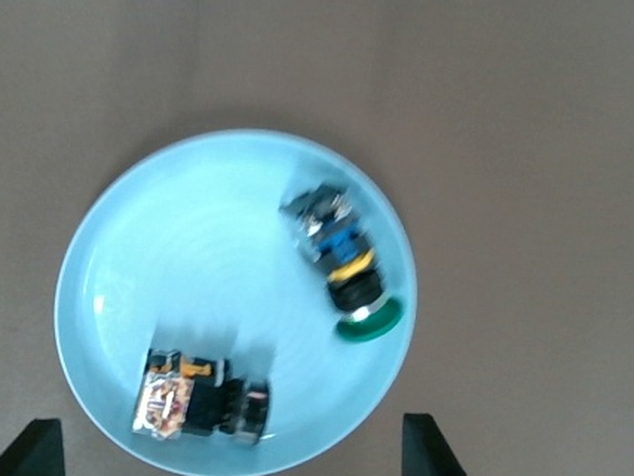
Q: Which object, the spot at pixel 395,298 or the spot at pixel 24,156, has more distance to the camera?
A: The spot at pixel 395,298.
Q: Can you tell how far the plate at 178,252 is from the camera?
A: 0.295 meters.
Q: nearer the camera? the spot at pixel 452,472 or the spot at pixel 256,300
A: The spot at pixel 452,472.
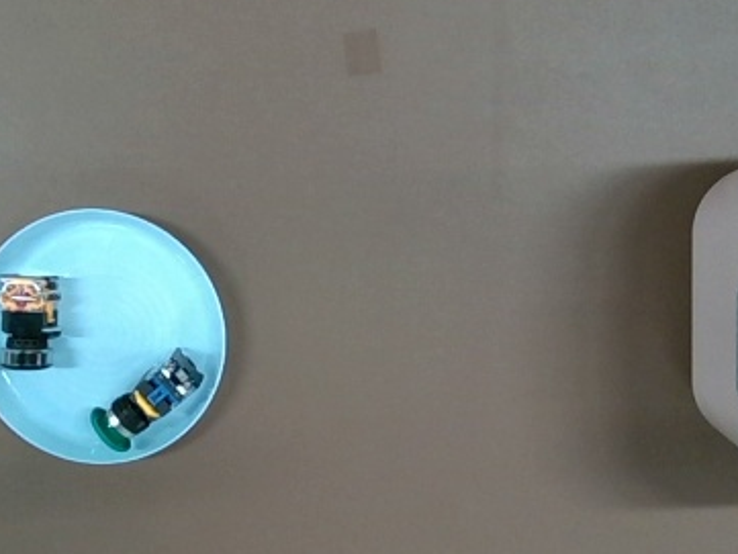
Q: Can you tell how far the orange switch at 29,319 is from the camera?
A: 0.542 meters.
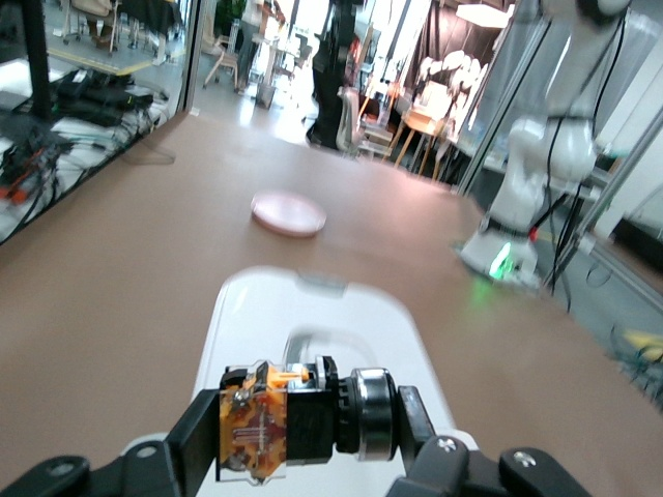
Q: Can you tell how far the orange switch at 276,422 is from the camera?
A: 0.141 meters.
